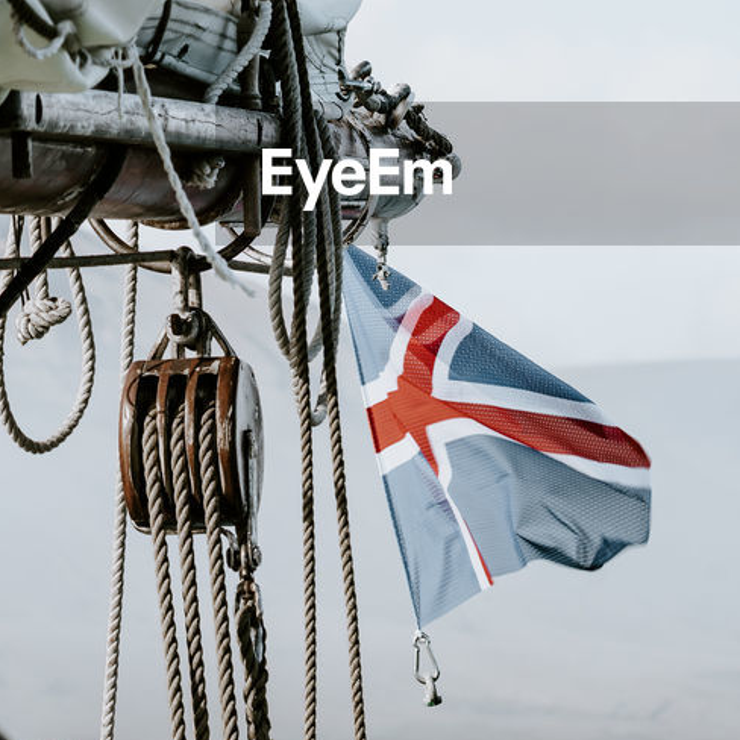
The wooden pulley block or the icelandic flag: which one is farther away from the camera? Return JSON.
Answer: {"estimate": "icelandic flag"}
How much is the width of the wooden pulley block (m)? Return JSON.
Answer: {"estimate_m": 0.16}
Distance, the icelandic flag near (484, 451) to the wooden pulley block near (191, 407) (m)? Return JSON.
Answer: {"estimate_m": 1.10}
